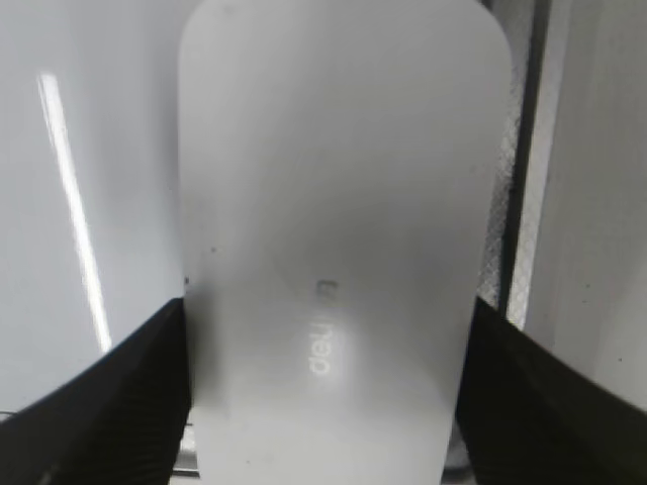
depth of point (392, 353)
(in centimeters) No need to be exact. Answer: 10 centimeters
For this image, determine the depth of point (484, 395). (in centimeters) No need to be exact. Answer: 10 centimeters
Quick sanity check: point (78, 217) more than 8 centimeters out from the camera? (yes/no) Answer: Yes
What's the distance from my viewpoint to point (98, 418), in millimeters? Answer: 71 millimeters
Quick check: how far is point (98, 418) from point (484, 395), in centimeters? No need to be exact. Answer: 7 centimeters
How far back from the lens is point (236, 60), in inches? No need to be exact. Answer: 3 inches
